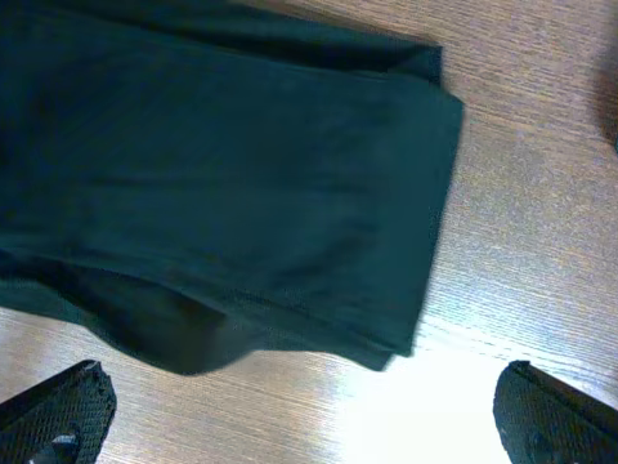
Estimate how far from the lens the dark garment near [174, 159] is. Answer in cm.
30.5
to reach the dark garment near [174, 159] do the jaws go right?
no
